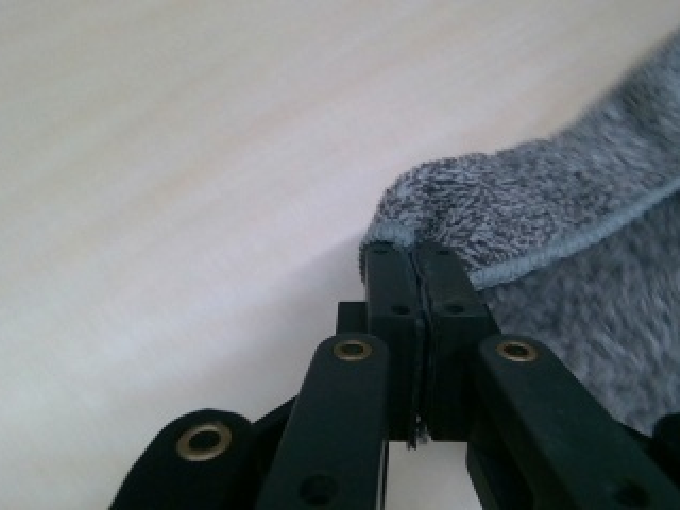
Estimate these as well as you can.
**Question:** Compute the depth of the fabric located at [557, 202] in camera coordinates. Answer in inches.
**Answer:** In camera coordinates, the fabric located at [557, 202] has a depth of 6.0 inches.

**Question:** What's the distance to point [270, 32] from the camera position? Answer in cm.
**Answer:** In this image, the depth of point [270, 32] is roughly 22.0 centimeters.

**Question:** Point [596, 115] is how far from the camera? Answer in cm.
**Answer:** The camera sees point [596, 115] at a depth of 19.1 centimeters.

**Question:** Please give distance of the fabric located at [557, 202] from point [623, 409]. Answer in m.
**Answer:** The segment joining the fabric located at [557, 202] and point [623, 409] has a length of 0.068 meters.

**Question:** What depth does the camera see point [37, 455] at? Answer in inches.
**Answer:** In this image, the depth of point [37, 455] is roughly 5.2 inches.

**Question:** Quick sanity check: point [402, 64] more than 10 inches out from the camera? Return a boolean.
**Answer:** false

